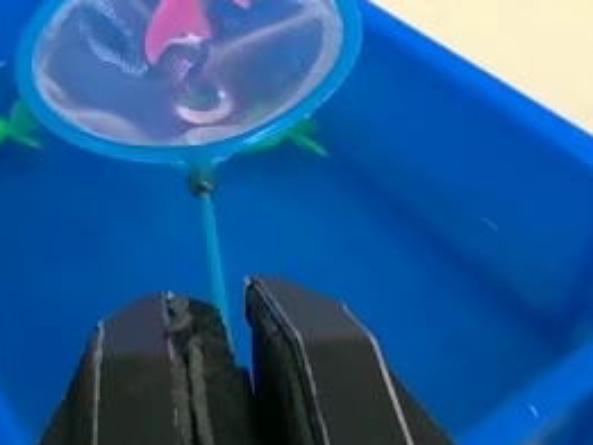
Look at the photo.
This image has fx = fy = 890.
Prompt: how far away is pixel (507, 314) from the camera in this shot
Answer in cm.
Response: Roughly 30.0 cm.

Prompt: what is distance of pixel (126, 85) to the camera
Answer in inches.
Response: It's roughly 7.2 in from the lens.

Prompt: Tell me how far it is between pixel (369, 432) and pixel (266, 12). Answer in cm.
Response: The distance is about 13.9 cm.

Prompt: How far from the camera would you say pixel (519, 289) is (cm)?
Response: The depth is 30.3 cm.

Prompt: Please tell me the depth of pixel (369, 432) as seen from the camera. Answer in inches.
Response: It's about 2.6 in away.

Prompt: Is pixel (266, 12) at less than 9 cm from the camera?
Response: No

